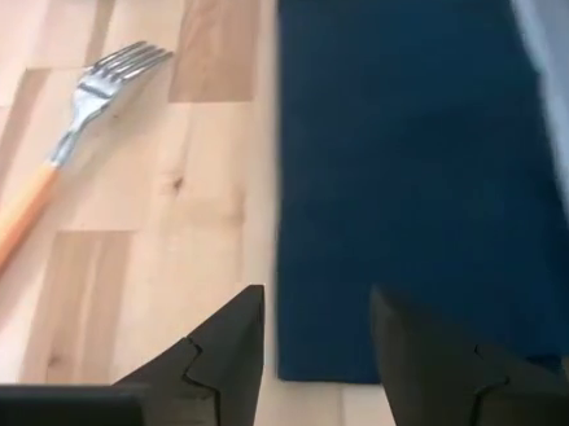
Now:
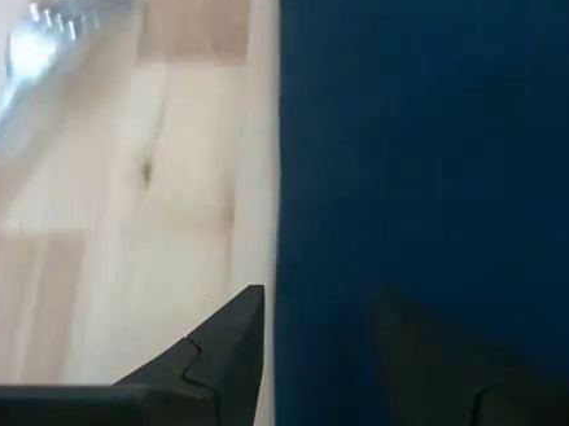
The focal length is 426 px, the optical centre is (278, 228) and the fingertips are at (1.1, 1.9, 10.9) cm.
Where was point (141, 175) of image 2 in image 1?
[174, 186]
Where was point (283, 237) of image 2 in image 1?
[282, 233]
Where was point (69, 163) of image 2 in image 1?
[119, 178]
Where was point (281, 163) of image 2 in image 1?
[280, 176]
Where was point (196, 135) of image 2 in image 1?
[215, 155]
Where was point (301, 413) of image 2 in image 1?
[296, 361]
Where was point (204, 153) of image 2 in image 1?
[221, 169]
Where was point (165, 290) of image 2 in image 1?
[192, 273]
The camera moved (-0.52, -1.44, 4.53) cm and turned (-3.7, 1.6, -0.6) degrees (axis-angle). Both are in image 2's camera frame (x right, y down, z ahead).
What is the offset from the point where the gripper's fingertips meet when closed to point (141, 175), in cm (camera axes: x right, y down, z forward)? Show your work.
Match in image 1: (174, 186)
Lens distortion: small
Corrected for the turn = (174, 186) rotated by (3.7, -1.6, 0.6) degrees = (161, 156)
Shift in x = 161 - 141 = 20 px
Pixels from centre = 161 - 278 = -117 px
Depth = (focal length × move right - pixels from centre × move ahead) / shift = (426 × (-0.52) - (-117) × 4.53) / 20 = (-221.52 - (-530.01)) / 20 = 308.49 / 20 = 15.4 cm
Right of the camera = (x - centre x) × depth / focal length = (141 - 278) × 15.4 / 426 = -5.0 cm
Down from the camera = (y - centre y) × depth / focal length = (175 - 228) × 15.4 / 426 = -1.9 cm
Offset = (right, down, depth) - fingertips = (-5.0, -1.9, 15.4) - (1.1, 1.9, 10.9) = (-6.1, -3.8, 4.5) cm
Between the fingers? no
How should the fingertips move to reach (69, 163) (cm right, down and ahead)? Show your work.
Match in image 1: (119, 178)
Lens distortion: small
Corrected for the turn = (119, 178) rotated by (3.7, -1.6, 0.6) degrees = (104, 147)
Shift in x = 104 - 69 = 35 px
Pixels from centre = 104 - 278 = -174 px
Depth = (focal length × move right - pixels from centre × move ahead) / shift = (426 × (-0.52) - (-174) × 4.53) / 35 = (-221.52 - (-788.22)) / 35 = 566.7 / 35 = 16.2 cm
Right of the camera = (x - centre x) × depth / focal length = (69 - 278) × 16.2 / 426 = -7.9 cm
Down from the camera = (y - centre y) × depth / focal length = (163 - 228) × 16.2 / 426 = -2.5 cm
Offset = (right, down, depth) - fingertips = (-7.9, -2.5, 16.2) - (1.1, 1.9, 10.9) = (-9.0, -4.4, 5.3) cm
Between the fingers? no
